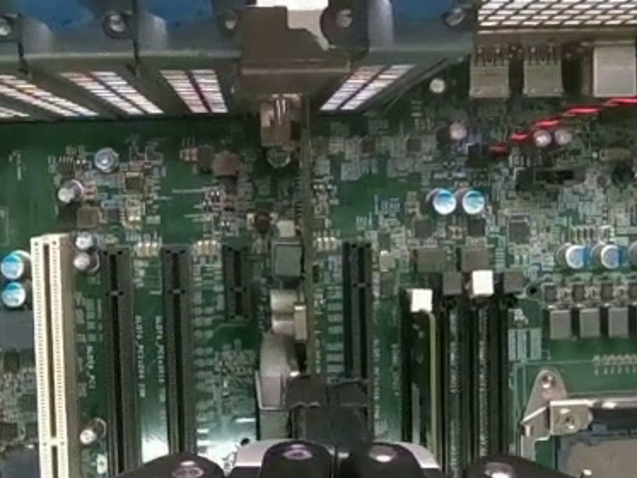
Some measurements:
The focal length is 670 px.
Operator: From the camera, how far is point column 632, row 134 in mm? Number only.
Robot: 239
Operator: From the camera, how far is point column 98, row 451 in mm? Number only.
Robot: 228
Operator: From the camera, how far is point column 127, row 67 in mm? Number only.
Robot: 127
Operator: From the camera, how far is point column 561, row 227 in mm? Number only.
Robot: 239
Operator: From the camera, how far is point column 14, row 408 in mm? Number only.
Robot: 225
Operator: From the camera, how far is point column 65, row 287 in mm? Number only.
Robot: 216
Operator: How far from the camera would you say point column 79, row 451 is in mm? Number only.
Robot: 225
